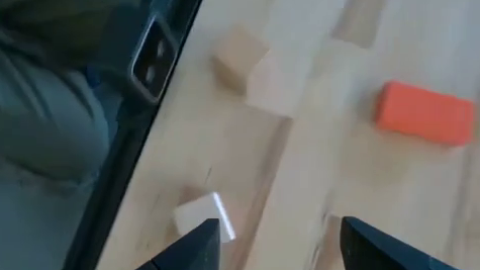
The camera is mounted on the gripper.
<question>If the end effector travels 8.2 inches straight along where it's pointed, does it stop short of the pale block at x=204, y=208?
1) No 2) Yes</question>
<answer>1)</answer>
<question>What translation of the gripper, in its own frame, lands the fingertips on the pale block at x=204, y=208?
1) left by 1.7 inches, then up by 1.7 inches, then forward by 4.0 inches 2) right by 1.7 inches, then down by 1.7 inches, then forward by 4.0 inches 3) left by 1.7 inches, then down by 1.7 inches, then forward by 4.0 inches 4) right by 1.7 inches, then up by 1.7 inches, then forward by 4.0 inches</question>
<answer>3)</answer>
